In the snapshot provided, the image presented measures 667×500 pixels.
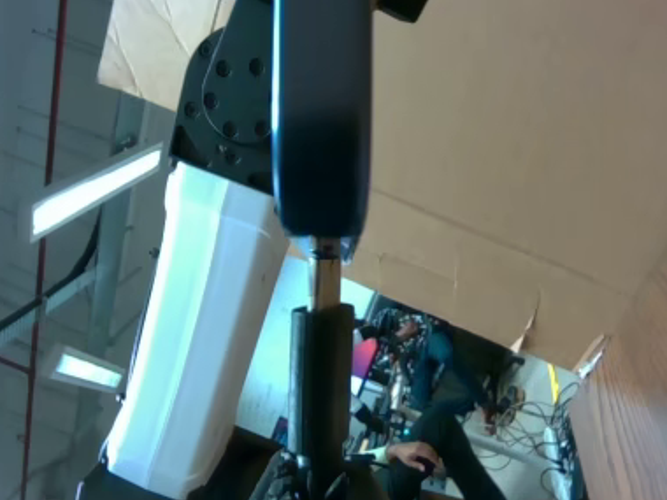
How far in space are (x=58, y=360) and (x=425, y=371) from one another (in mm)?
2209

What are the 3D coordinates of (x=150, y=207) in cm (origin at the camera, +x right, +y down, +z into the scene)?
(-123.1, -28.0, 384.3)

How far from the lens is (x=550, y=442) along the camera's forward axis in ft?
8.88

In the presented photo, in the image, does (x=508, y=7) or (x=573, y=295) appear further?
(x=573, y=295)

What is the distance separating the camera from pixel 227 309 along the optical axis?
265mm

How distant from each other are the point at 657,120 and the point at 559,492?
2.19 m

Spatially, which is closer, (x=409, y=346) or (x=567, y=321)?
(x=567, y=321)

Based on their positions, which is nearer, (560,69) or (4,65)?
(560,69)

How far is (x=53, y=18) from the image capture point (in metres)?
3.29

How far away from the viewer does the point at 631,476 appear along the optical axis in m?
0.63

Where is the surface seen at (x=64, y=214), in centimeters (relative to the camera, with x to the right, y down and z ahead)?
(-130.9, -16.9, 277.4)

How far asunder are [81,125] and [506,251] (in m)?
3.42

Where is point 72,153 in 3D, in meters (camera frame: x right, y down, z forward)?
(-1.655, -0.610, 3.637)

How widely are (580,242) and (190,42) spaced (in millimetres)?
600

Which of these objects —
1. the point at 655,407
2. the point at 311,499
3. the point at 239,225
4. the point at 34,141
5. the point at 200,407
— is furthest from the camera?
the point at 34,141

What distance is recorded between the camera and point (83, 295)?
377.8 cm

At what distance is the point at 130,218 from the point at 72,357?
934 mm

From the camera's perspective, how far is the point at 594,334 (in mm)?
822

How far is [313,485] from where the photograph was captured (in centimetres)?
7.6

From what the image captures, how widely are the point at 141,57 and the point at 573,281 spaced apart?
69.0 centimetres

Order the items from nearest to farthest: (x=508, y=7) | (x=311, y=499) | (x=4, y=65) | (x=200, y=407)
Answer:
1. (x=311, y=499)
2. (x=200, y=407)
3. (x=508, y=7)
4. (x=4, y=65)

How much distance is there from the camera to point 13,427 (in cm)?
410.9

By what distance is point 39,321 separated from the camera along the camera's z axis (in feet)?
11.44
